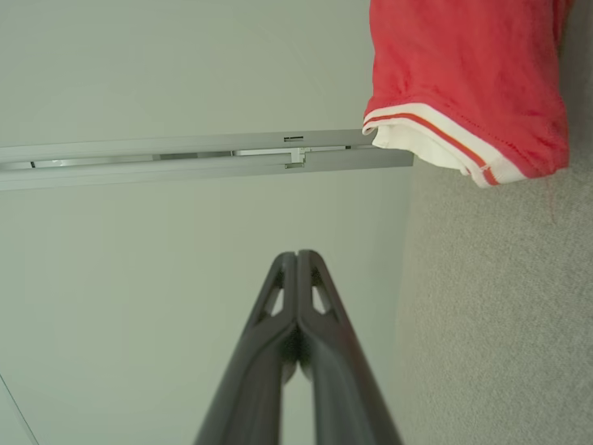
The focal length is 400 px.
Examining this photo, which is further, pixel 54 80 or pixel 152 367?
pixel 152 367

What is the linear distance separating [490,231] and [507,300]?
37 millimetres

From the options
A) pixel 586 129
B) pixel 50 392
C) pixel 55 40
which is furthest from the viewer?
pixel 50 392

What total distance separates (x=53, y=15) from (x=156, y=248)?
0.289 metres

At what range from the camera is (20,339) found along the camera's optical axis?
1.815 ft

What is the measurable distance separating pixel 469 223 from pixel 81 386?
0.625 meters

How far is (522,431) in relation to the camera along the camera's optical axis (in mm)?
201

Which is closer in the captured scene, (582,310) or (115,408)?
(582,310)

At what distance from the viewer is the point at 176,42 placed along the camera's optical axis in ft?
1.398

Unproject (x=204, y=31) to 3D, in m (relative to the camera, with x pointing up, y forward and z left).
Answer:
(0.204, 0.425, 0.099)

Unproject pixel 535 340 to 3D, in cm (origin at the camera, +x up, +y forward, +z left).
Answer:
(-5.4, 18.5, -11.0)

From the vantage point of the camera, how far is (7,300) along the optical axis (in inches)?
20.70

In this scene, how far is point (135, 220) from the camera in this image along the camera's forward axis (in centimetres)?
51.4

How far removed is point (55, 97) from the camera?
0.432 meters

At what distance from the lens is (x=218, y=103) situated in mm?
459

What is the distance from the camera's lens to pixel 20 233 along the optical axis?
19.35 inches

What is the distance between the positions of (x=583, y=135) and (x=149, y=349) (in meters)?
0.605

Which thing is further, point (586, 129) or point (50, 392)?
point (50, 392)

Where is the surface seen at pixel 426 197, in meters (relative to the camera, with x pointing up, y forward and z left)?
(0.018, 0.293, -0.093)

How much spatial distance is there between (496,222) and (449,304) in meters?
0.081

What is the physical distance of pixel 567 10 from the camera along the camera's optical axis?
0.495ft

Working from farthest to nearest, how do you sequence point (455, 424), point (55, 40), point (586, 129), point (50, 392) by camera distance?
point (50, 392)
point (55, 40)
point (455, 424)
point (586, 129)

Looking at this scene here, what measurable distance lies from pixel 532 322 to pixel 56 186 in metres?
0.497
